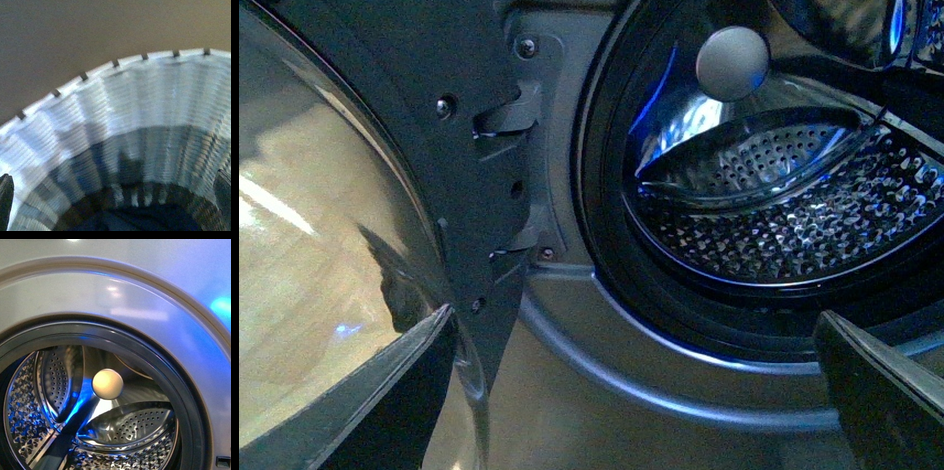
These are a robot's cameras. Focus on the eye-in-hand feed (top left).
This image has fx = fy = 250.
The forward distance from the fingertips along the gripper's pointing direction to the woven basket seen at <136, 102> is 8.3 inches.
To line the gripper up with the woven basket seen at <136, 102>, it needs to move 2.1 inches to the right.
